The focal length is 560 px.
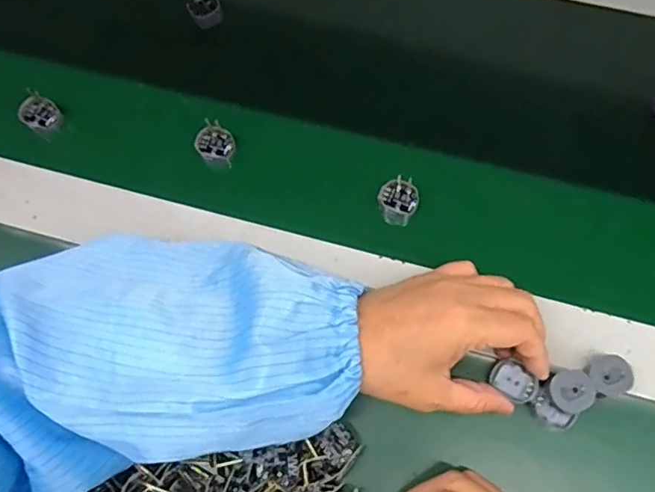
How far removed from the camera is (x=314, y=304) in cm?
31.2

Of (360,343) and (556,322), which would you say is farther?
(556,322)

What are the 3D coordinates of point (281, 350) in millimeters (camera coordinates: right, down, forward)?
(-24, 55, 297)

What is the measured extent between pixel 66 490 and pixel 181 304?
0.113 m

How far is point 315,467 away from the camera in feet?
1.096

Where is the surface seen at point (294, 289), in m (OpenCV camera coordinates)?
(-0.018, 0.025, 0.316)

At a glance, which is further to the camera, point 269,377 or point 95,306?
point 95,306

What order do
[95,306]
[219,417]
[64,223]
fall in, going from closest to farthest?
[219,417], [95,306], [64,223]

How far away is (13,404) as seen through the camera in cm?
29.9

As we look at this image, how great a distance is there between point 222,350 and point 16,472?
12.2 centimetres

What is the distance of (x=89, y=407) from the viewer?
29.4 cm

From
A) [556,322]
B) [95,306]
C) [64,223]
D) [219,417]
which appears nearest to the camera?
[219,417]

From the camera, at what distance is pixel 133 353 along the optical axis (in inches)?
12.36

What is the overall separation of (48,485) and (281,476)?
0.121 meters

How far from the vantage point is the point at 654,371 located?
1.143 ft

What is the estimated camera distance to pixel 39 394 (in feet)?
0.962

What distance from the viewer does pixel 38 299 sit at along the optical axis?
327mm

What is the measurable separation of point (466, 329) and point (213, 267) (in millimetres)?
164

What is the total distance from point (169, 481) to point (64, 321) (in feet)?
0.371

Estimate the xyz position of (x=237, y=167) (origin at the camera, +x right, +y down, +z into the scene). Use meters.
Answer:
(-0.075, -0.066, 0.486)

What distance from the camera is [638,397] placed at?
1.144ft

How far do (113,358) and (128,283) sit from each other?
2.13 inches

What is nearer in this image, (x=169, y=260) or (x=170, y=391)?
(x=170, y=391)
